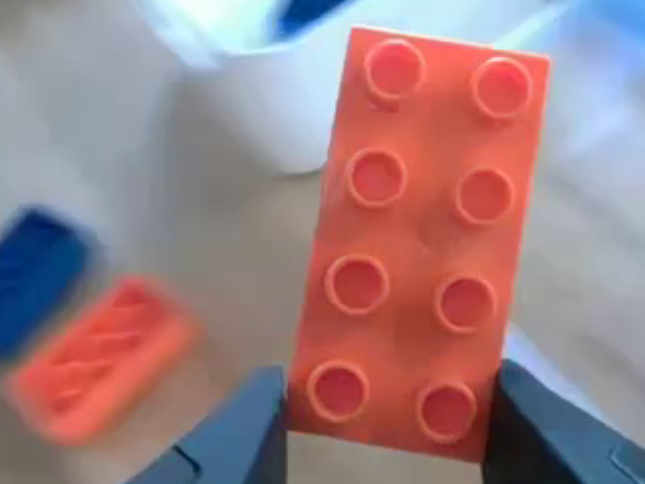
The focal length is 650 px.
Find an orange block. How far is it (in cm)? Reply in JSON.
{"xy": [443, 100], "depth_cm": 10.0}
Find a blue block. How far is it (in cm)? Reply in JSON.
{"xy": [10, 290], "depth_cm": 26.9}
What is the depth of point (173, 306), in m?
0.252
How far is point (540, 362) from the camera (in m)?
0.242
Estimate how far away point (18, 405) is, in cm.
26.6
